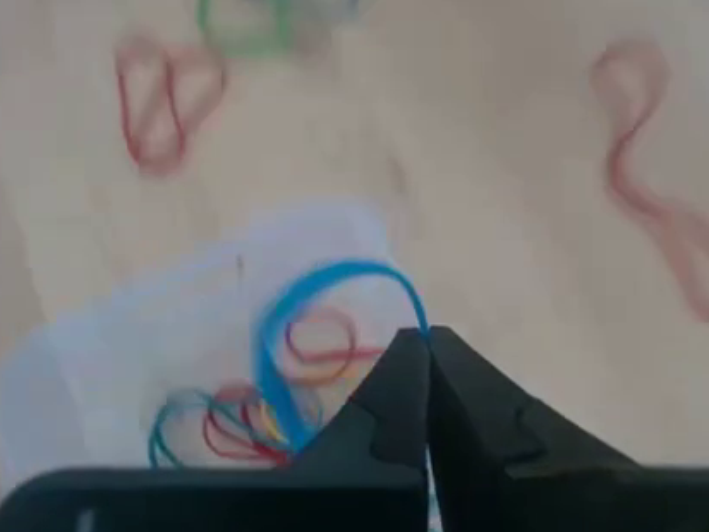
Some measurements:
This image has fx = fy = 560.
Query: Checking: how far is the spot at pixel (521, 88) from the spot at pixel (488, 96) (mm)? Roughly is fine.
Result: 18
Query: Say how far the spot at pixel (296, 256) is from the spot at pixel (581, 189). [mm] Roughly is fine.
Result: 142
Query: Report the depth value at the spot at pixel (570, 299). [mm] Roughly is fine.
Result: 257
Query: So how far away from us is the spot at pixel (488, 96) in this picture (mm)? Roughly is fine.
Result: 285
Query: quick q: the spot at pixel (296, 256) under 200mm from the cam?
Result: No.
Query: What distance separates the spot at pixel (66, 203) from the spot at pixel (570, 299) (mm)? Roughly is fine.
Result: 249
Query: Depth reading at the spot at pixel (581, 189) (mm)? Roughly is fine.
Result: 271
